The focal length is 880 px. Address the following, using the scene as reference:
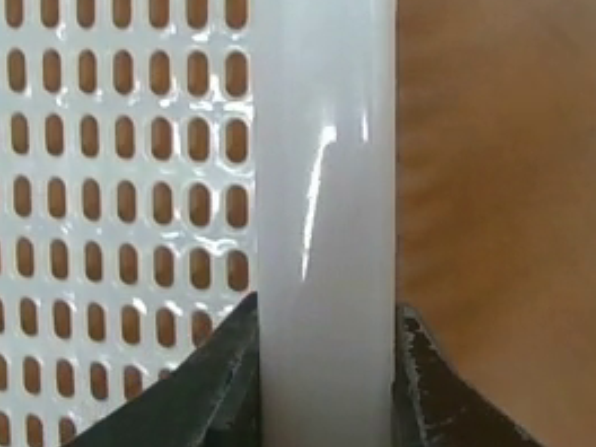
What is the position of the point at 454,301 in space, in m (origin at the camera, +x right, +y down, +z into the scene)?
(0.038, 0.019, 0.212)

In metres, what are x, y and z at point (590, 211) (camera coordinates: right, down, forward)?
(0.068, -0.003, 0.199)

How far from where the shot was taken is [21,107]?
21.3cm

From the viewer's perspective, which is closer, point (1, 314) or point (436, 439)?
point (436, 439)

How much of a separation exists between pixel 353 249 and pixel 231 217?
98 millimetres

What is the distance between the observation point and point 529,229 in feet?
0.669

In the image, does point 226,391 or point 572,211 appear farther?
point 572,211

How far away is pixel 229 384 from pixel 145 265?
108 millimetres

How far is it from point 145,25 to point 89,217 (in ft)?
0.153

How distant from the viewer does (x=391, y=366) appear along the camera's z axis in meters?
0.108

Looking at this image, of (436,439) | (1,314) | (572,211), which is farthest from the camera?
(1,314)

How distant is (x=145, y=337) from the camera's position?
214 mm

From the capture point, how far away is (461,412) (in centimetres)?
9.8

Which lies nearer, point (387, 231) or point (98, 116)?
point (387, 231)

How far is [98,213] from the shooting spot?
211 millimetres

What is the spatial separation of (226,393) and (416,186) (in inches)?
4.56

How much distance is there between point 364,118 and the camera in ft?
0.340

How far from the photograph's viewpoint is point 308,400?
10.9 centimetres

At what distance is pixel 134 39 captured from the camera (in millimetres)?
203

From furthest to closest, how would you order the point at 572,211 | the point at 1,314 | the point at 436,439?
the point at 1,314
the point at 572,211
the point at 436,439

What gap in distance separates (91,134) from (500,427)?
141 mm

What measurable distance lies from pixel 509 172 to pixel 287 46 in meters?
0.110

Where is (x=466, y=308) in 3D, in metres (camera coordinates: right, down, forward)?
(0.041, 0.020, 0.212)
